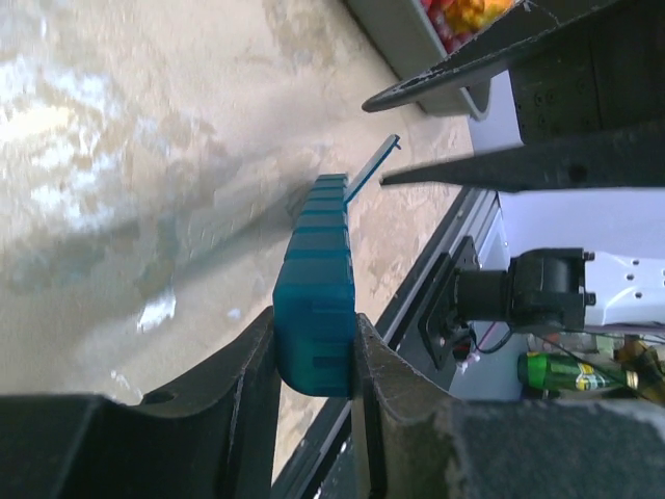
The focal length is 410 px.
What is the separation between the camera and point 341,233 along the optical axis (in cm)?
15.5

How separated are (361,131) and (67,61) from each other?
0.235 meters

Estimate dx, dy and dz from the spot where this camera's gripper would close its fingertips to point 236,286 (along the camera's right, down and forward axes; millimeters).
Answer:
(-52, -5, 89)

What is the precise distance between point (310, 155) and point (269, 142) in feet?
0.137

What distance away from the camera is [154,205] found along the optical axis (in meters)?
0.196

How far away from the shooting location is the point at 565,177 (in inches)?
5.87

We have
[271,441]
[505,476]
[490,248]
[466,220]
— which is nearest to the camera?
[505,476]

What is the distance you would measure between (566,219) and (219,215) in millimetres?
645

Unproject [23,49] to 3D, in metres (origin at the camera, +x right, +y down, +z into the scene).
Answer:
(-0.122, -0.078, 0.155)

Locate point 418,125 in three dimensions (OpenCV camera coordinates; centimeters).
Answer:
(9.1, -14.6, 46.5)

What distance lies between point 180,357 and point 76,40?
0.150m

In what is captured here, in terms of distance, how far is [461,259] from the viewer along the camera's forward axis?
0.530 m

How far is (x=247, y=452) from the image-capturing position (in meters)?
0.082

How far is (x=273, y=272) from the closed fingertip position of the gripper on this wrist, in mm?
119

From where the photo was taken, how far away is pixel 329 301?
11.2 centimetres

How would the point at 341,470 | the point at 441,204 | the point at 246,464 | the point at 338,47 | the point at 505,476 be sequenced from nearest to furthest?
the point at 505,476 < the point at 246,464 < the point at 341,470 < the point at 338,47 < the point at 441,204

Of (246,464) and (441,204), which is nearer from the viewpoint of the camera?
(246,464)

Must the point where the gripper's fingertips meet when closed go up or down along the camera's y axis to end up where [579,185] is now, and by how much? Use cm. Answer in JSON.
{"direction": "up", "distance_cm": 4.9}

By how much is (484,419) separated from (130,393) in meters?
0.191

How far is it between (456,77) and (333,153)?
16.5 cm

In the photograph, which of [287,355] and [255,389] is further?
[287,355]

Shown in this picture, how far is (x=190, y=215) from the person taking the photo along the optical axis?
0.699 ft

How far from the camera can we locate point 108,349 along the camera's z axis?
0.576 ft

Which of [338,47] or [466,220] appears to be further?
[466,220]

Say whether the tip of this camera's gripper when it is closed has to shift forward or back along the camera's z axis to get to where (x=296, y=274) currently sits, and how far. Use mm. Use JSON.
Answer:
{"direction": "back", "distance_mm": 28}

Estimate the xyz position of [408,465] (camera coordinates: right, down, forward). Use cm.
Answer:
(0.8, 2.5, 4.8)

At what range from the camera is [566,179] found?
0.489 feet
